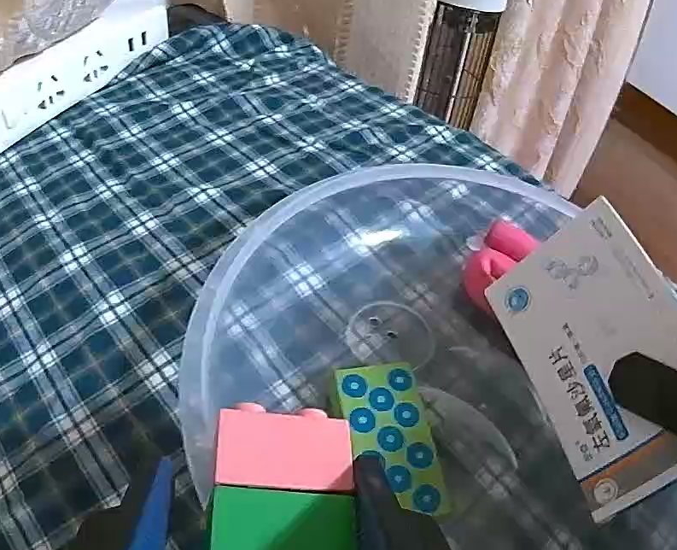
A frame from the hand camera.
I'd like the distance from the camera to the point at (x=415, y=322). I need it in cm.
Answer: Looks like 23 cm.
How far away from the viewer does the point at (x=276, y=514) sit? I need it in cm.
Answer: Depth: 10 cm.
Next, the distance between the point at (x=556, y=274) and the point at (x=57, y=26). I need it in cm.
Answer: The distance is about 31 cm.
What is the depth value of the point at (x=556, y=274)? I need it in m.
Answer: 0.19 m.
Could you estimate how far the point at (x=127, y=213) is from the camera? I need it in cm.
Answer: Estimated at 25 cm.
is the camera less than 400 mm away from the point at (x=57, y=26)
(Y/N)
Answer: Y
